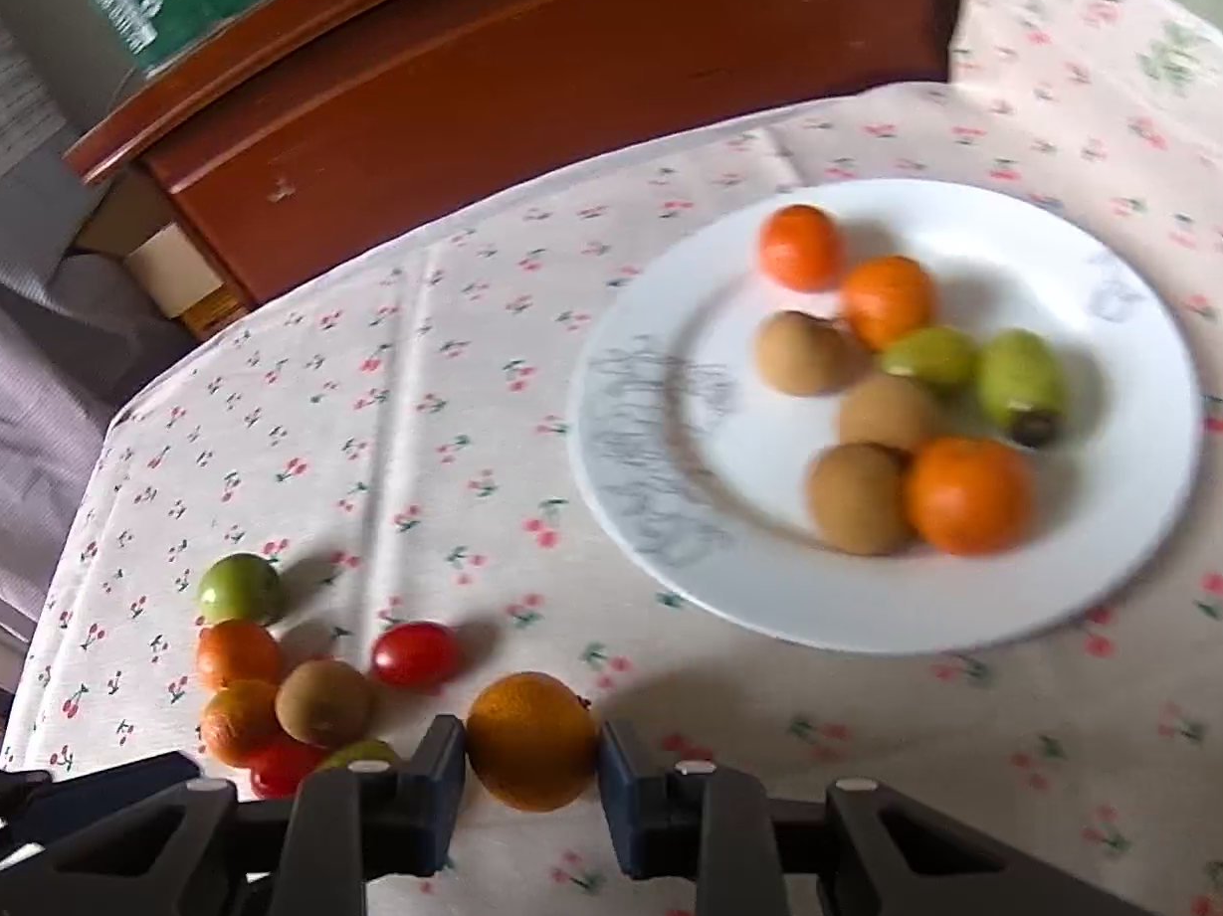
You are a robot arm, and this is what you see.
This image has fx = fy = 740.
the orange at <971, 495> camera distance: 14.9 centimetres
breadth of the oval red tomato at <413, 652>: 2.7 centimetres
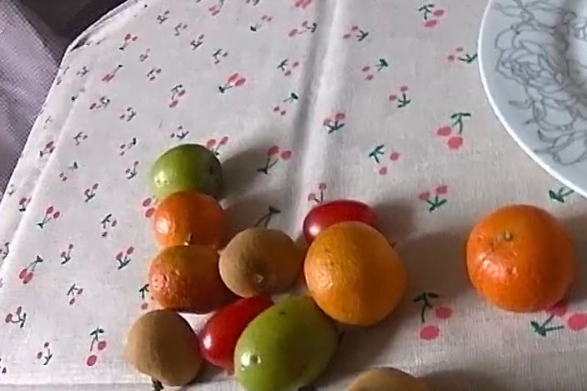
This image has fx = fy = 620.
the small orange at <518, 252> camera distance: 17.2 centimetres
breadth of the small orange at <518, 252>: 3.2 centimetres
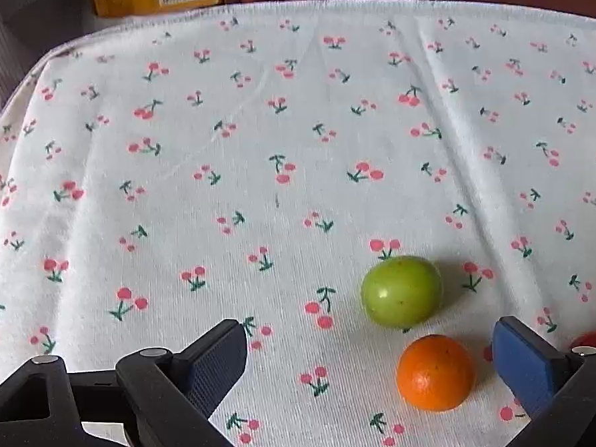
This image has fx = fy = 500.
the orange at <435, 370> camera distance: 17.1 centimetres
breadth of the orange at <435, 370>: 2.9 centimetres
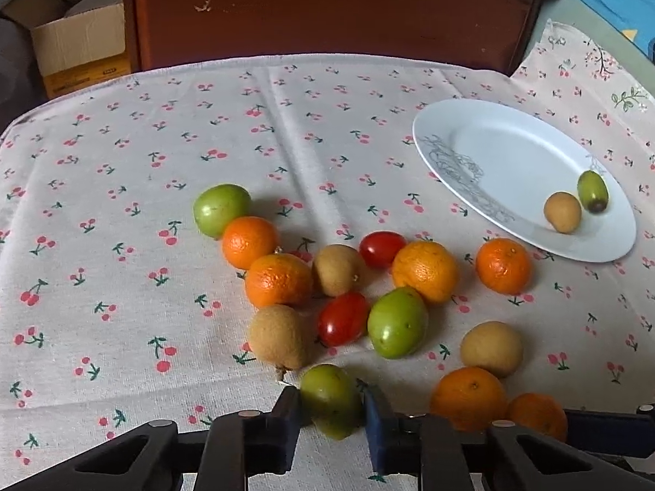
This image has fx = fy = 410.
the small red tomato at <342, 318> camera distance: 17.9 centimetres
